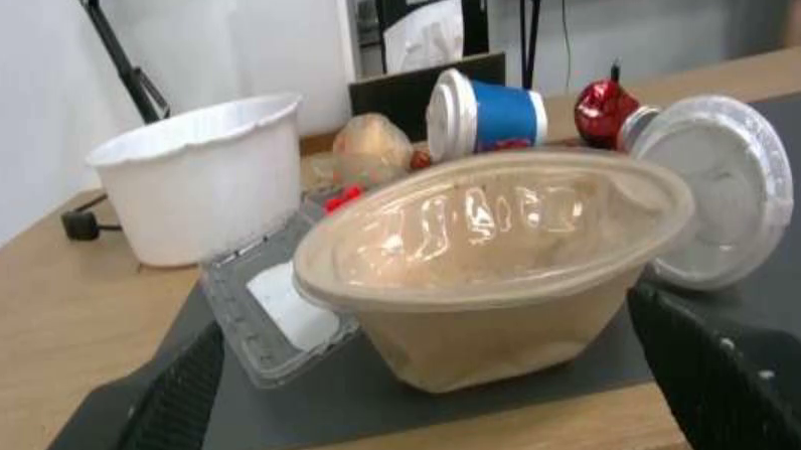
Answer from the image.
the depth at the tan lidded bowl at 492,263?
326 millimetres from the camera.
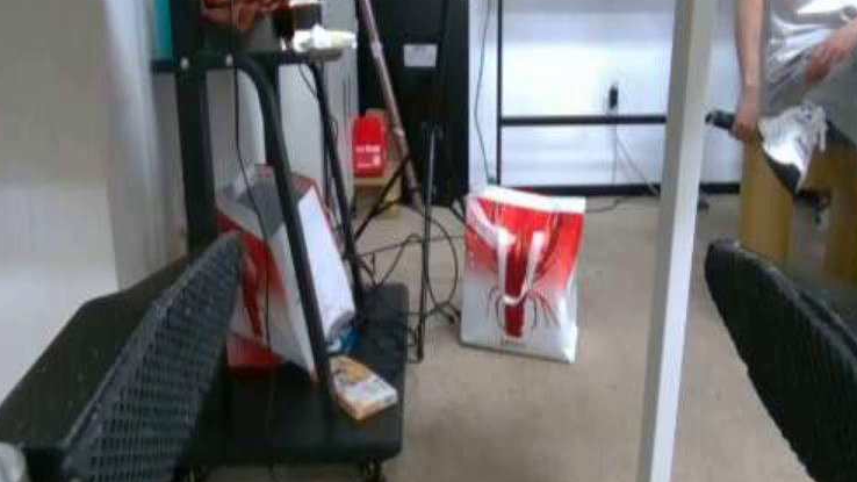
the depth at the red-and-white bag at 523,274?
1404 millimetres from the camera.
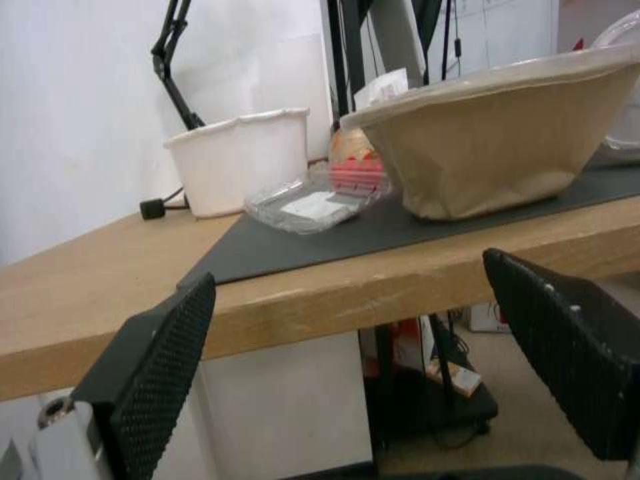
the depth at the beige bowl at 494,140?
194 millimetres from the camera.
